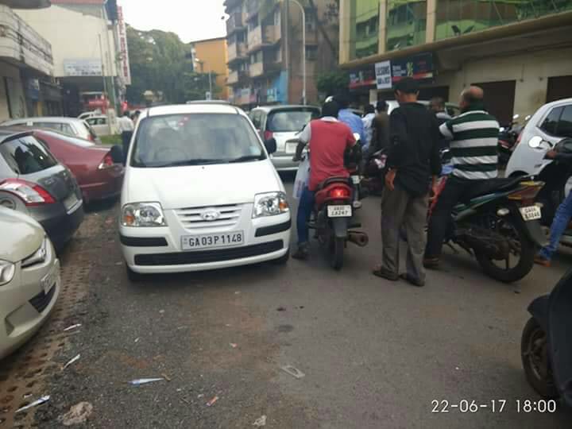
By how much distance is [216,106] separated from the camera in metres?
6.35

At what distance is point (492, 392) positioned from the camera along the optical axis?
3018 mm

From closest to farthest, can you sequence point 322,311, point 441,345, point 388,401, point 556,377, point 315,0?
1. point 556,377
2. point 388,401
3. point 441,345
4. point 322,311
5. point 315,0

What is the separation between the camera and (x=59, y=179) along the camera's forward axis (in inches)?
236

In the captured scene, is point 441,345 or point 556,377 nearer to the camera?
point 556,377

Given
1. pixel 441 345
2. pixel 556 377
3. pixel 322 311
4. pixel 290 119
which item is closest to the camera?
pixel 556 377

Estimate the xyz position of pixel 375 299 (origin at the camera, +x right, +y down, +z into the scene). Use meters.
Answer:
(0.83, 0.79, 4.52)

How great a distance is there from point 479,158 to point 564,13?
12.7 m

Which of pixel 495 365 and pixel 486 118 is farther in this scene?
pixel 486 118

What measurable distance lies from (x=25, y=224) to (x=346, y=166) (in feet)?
11.2

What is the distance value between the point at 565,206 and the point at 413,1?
2002 cm

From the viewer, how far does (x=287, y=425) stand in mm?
2723

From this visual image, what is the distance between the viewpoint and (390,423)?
274 cm

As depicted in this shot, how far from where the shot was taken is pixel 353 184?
6.19 metres

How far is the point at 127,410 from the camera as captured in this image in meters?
2.88

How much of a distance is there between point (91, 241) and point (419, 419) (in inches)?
215

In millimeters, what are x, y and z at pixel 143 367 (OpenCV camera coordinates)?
(-996, 1068, 3387)

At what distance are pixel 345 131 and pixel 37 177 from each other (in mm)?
3506

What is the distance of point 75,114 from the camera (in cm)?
4519

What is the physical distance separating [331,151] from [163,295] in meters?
2.36

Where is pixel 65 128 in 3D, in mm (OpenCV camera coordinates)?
(-4763, -1862, 10477)

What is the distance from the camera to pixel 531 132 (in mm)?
6512

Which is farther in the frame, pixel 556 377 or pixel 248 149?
pixel 248 149
